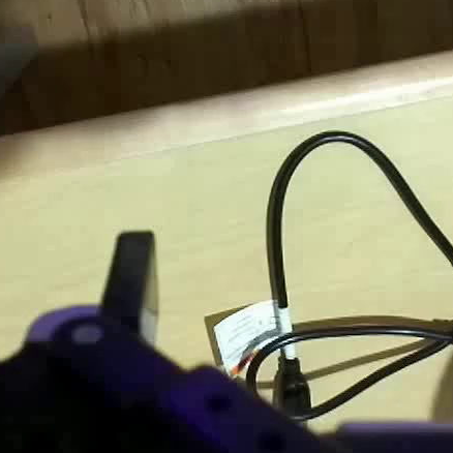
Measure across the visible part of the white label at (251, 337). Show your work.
True span ≈ 4.8 cm
Endpoints: (218, 347), (278, 329)
Span in the image = √((278 − 218)² + (347 − 329)²) = 63 px
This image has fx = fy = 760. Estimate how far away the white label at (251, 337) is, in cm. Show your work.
Distance from the camera = focal length × true span ÷ span in the image = 760 × 4.8 ÷ 63 = 57.9 cm
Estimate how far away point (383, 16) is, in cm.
125.6
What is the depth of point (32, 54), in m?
1.271
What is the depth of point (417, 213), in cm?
54.2
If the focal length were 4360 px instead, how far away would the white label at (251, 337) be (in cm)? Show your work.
Distance from the camera = focal length × true span ÷ span in the image = 4360 × 4.8 ÷ 63 = 332.2 cm
